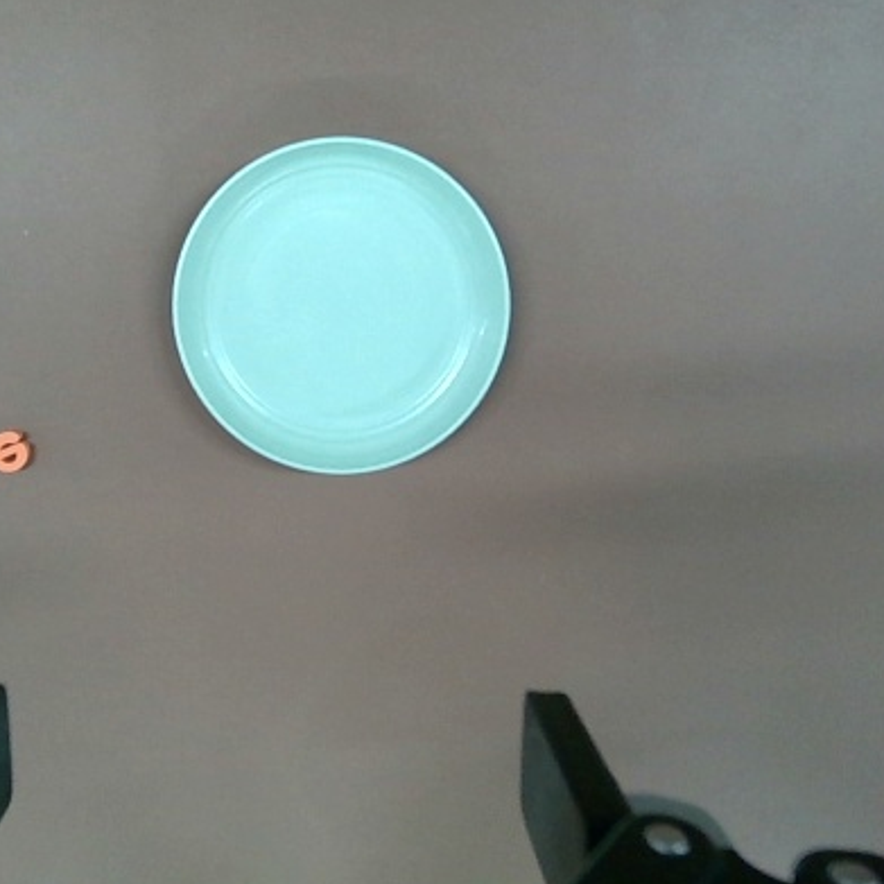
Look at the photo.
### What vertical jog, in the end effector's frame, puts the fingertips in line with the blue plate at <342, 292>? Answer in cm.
Move 7.7 cm up.

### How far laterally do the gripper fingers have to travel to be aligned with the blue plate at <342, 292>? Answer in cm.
From here, 2.1 cm to the right.

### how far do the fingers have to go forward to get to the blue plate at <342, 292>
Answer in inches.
Estimated 15.0 in.

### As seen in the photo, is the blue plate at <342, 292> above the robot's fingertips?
Yes.

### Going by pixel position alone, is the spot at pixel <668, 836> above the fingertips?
No.

